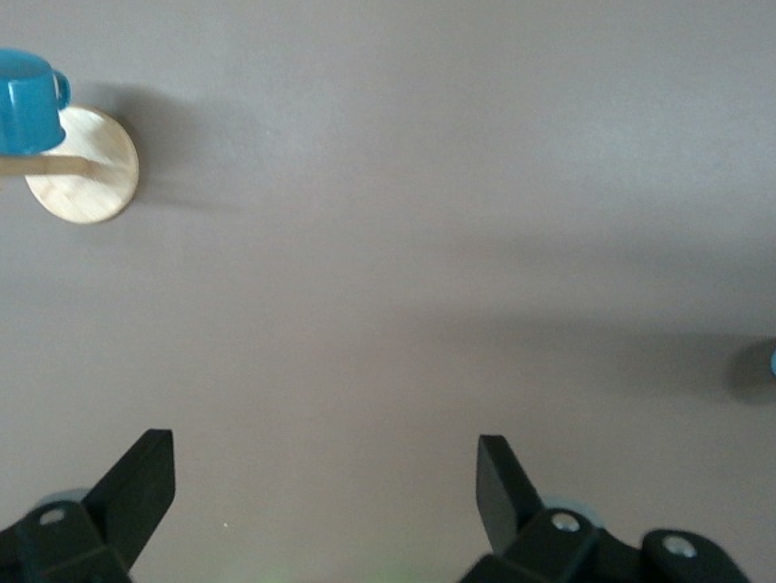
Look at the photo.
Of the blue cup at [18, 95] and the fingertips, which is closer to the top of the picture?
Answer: the blue cup at [18, 95]
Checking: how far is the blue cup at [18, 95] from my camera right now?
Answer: 42.7cm
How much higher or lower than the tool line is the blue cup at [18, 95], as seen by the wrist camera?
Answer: up 18.3cm
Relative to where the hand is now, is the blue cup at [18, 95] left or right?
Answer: left
